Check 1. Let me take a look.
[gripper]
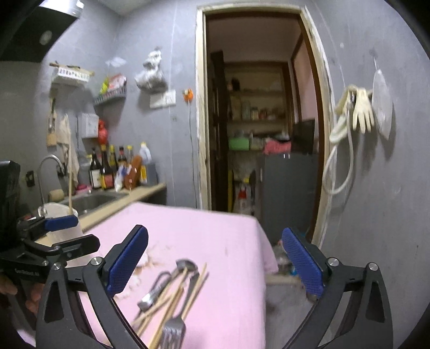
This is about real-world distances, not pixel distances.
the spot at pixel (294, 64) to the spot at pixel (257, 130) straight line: 98 centimetres
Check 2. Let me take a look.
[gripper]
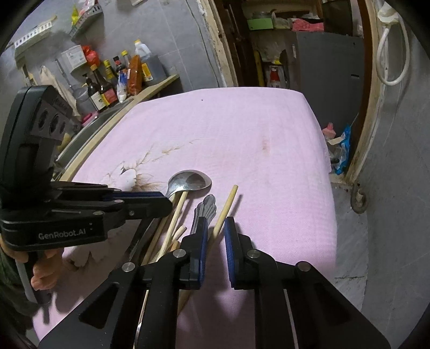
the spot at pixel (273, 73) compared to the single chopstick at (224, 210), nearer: the single chopstick at (224, 210)
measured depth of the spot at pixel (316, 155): 15 centimetres
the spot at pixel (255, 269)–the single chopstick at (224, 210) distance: 6 centimetres
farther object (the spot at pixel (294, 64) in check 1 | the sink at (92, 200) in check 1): the spot at pixel (294, 64) in check 1
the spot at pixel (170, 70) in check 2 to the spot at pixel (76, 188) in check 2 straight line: 73 centimetres
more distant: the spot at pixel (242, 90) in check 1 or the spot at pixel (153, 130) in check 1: the spot at pixel (242, 90) in check 1
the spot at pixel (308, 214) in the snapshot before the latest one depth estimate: 112 centimetres
